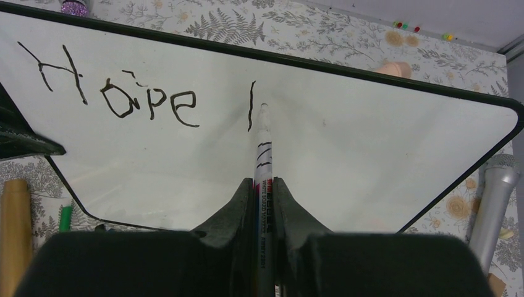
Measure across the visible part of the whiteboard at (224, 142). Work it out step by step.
True size ~ 40.8 cm
Endpoints: (16, 105), (452, 184)
Size in pixels = sqrt((452 - 16)**2 + (184 - 105)**2) = 443 px
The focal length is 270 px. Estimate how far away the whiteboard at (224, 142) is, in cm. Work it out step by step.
Depth = focal length * true size / size in pixels = 270 * 40.8 / 443 = 24.9 cm
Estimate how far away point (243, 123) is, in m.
0.226
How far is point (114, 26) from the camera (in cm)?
17.8
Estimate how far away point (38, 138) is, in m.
0.258
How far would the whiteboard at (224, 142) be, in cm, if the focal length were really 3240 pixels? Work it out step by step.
Depth = focal length * true size / size in pixels = 3240 * 40.8 / 443 = 298.4 cm
